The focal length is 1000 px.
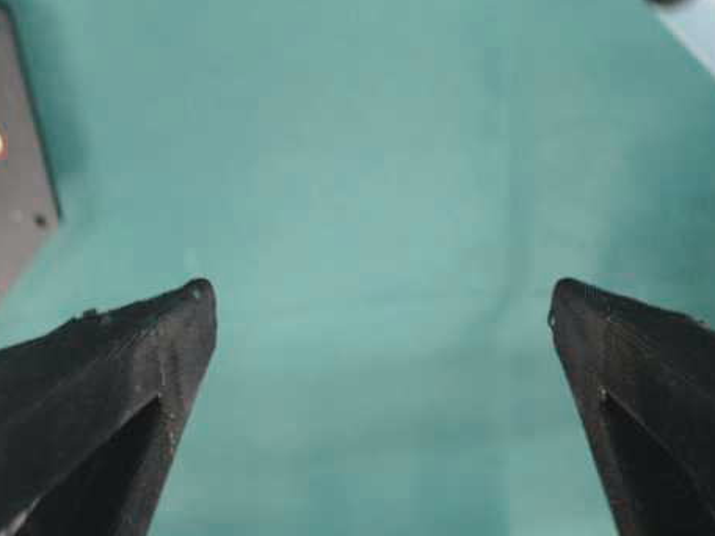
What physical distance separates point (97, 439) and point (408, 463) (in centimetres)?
37.6

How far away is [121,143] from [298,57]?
82 millimetres

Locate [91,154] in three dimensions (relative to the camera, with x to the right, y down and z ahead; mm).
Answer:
(-110, -47, 416)

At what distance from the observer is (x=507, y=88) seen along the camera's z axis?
0.406m

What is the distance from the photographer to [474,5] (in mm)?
390

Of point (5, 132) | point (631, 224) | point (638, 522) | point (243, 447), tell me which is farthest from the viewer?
point (243, 447)

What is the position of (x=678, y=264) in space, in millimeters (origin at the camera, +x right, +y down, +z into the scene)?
(143, -2, 444)

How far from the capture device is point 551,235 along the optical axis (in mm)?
437

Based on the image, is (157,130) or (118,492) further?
(157,130)

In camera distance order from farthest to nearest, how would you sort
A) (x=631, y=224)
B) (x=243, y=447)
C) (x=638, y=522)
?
(x=243, y=447)
(x=631, y=224)
(x=638, y=522)

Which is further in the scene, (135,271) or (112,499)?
(135,271)

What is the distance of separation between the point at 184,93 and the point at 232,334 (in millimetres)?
115

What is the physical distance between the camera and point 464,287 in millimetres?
448

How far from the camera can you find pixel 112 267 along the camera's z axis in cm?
44.0

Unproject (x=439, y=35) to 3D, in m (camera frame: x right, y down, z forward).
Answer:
(0.033, -0.092, 0.395)

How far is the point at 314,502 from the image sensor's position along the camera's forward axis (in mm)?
503

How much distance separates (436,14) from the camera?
391 millimetres

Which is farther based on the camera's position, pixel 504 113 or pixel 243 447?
pixel 243 447

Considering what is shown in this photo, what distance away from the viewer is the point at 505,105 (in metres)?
0.409

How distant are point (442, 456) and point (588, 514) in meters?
0.085

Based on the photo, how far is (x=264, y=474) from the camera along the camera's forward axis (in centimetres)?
49.5

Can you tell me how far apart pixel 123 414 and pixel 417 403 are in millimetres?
350

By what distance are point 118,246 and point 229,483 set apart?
138 mm
